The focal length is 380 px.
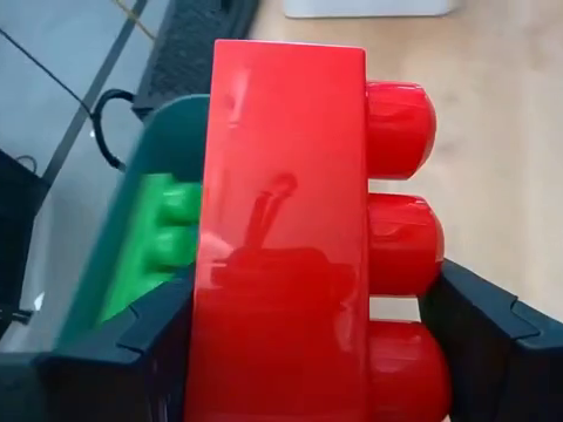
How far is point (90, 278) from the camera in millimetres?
223

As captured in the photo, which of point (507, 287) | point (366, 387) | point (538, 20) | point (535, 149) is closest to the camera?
point (366, 387)

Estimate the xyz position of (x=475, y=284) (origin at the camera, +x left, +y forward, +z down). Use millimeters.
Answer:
(-43, 85, 16)

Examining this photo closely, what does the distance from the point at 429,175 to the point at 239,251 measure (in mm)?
236

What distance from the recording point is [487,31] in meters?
0.331

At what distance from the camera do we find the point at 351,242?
8.1 centimetres

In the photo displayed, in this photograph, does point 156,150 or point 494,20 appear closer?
point 156,150

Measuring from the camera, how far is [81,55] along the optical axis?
5.886 feet

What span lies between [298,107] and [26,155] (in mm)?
1850

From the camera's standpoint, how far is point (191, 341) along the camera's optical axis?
3.18 inches

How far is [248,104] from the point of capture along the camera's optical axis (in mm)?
87

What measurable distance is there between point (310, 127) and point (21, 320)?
4.870 feet

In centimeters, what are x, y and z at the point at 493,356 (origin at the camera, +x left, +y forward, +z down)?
(-3.9, 7.1, 2.7)

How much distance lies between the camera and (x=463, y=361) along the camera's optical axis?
0.080 metres

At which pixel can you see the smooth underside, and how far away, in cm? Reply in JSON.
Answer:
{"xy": [198, 340], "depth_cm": 7.6}

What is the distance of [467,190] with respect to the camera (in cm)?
27.2

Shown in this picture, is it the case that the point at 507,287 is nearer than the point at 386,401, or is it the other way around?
the point at 386,401

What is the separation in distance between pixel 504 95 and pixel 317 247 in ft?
0.956
